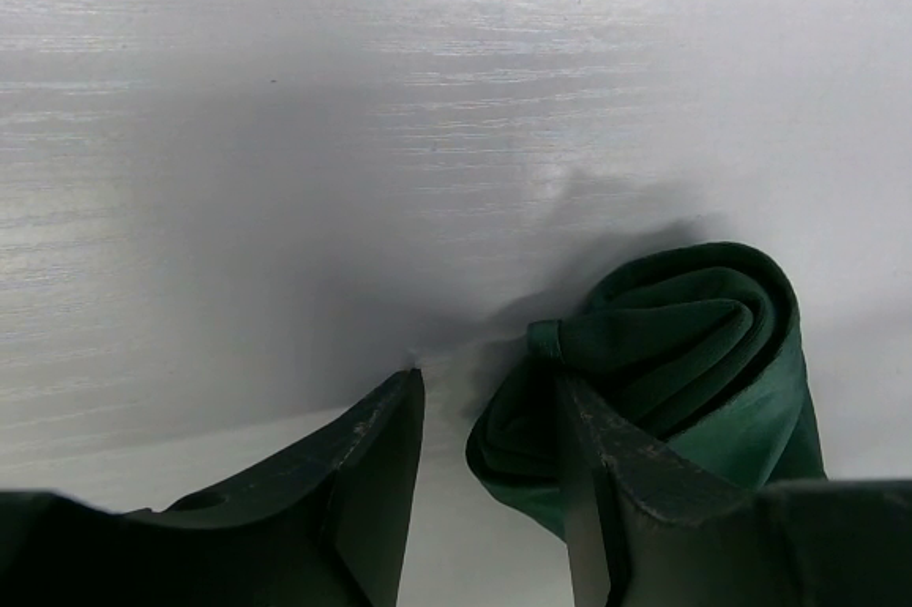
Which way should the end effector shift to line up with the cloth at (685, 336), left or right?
right
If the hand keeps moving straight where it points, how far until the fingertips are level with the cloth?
0.6 cm
